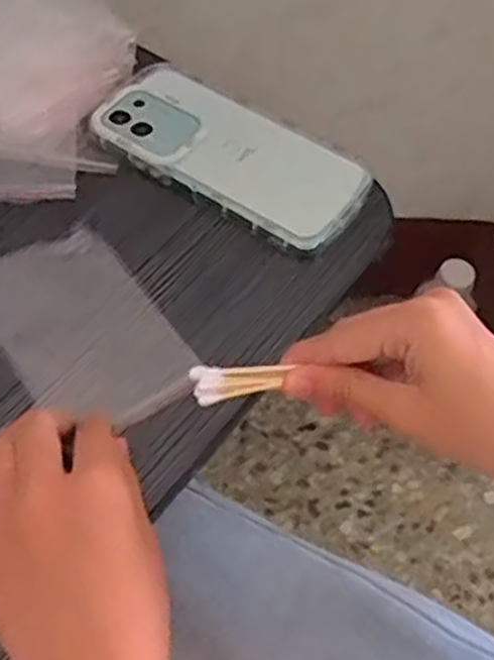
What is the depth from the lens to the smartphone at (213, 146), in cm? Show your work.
Edges: (110, 97), (350, 222)
Real size parallel to the image plane ~ 16.4 cm
Size in the image = sqrt((350 - 110)**2 + (222 - 97)**2) = 271 px
Focal length ~ 770 px
Distance from the camera = focal length * real size / size in the image = 770 * 16.4 / 271 = 46.6 cm
